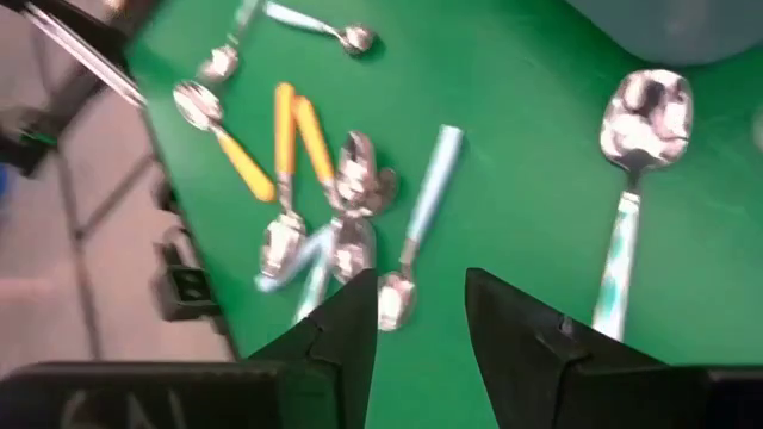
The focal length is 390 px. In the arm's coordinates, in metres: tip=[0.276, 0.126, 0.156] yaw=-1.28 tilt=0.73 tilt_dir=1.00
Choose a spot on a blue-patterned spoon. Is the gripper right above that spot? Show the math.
Blue-patterned spoon: at (647, 114)
Going straight down, the gripper lands at: (526, 284)
Error right in the image ≈ 0.073 m
Error up in the image ≈ 0.095 m
Image right, in the arm's axes = (cos(yaw), sin(yaw)) = (cos(-1.28), sin(-1.28)) = (0.287, -0.958)
Image up, in the arm's axes = (-sin(yaw), cos(yaw)) = (0.958, 0.287)
Move = error right × image right + error up × image up = 0.073 × (0.287, -0.958) + 0.095 × (0.958, 0.287) = (0.112, -0.043) m
Goal = tip + move = (0.276, 0.126) + (0.112, -0.043) = (0.388, 0.083) m
Distance to move = √(0.112² + (-0.043)²) = 0.120 m
Lined up (within 0.02 m)? 0.120 ≥ 0.02, so no
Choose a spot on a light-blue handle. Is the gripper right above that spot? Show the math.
Light-blue handle: at (448, 141)
Going straight down, the gripper lands at: (526, 284)
Error right in the image ≈ -0.047 m
Error up in the image ≈ 0.103 m
Image right, in the arm's axes = (cos(yaw), sin(yaw)) = (cos(-1.28), sin(-1.28)) = (0.287, -0.958)
Image up, in the arm's axes = (-sin(yaw), cos(yaw)) = (0.958, 0.287)
Move = error right × image right + error up × image up = -0.047 × (0.287, -0.958) + 0.103 × (0.958, 0.287) = (0.085, 0.075) m
Goal = tip + move = (0.276, 0.126) + (0.085, 0.075) = (0.361, 0.201) m
Distance to move = √(0.085² + 0.075²) = 0.113 m
Lined up (within 0.02 m)? 0.113 ≥ 0.02, so no
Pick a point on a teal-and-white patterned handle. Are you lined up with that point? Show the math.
Teal-and-white patterned handle: at (610, 310)
Going straight down, the gripper lands at: (526, 284)
Error right in the image ≈ 0.046 m
Error up in the image ≈ -0.015 m
Image right, in the arm's axes = (cos(yaw), sin(yaw)) = (cos(-1.28), sin(-1.28)) = (0.287, -0.958)
Image up, in the arm's axes = (-sin(yaw), cos(yaw)) = (0.958, 0.287)
Move = error right × image right + error up × image up = 0.046 × (0.287, -0.958) + (-0.015) × (0.958, 0.287) = (-0.001, -0.048) m
Goal = tip + move = (0.276, 0.126) + (-0.001, -0.048) = (0.275, 0.078) m
Distance to move = √((-0.001)² + (-0.048)²) = 0.048 m
Lined up (within 0.02 m)? 0.048 ≥ 0.02, so no
